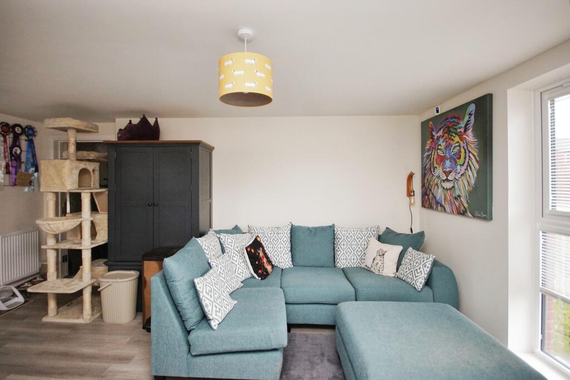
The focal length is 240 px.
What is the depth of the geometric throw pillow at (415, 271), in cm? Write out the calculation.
Edges: (433, 254), (416, 290)
Actual span ≈ 42.3 cm
Apparent span = √((433 − 416)² + (290 − 254)²) = 40 px
Depth = focal length × actual span ÷ apparent span = 240 × 42.3 ÷ 40 = 253.8 cm
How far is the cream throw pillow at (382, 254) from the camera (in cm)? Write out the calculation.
Edges: (365, 252), (397, 262)
Actual span ≈ 41.4 cm
Apparent span = √((397 − 365)² + (262 − 252)²) = 34 px
Depth = focal length × actual span ÷ apparent span = 240 × 41.4 ÷ 34 = 292.2 cm
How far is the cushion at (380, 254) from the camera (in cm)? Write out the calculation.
Edges: (365, 252), (397, 262)
Actual span ≈ 41.2 cm
Apparent span = √((397 − 365)² + (262 − 252)²) = 34 px
Depth = focal length × actual span ÷ apparent span = 240 × 41.2 ÷ 34 = 290.8 cm
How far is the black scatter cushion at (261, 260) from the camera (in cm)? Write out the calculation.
Edges: (250, 243), (267, 277)
Actual span ≈ 43.9 cm
Apparent span = √((267 − 250)² + (277 − 243)²) = 38 px
Depth = focal length × actual span ÷ apparent span = 240 × 43.9 ÷ 38 = 277.3 cm
